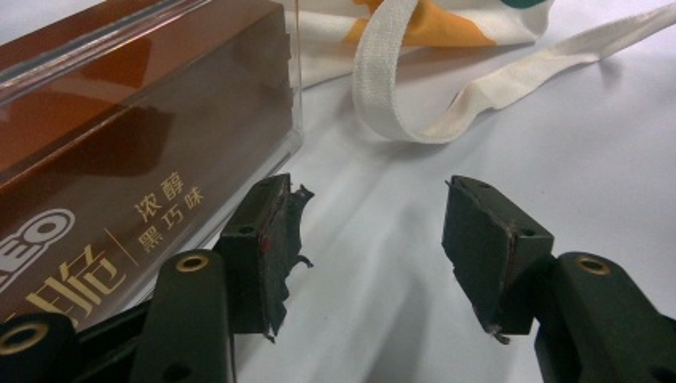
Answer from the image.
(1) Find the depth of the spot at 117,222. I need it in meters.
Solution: 0.090
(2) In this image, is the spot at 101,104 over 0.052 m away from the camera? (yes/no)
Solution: Yes
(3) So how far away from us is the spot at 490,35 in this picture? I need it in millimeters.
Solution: 191
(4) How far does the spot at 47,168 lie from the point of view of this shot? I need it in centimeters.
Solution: 6.9
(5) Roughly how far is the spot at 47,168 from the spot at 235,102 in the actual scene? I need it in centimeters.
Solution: 5.5
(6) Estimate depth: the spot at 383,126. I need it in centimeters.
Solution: 13.6
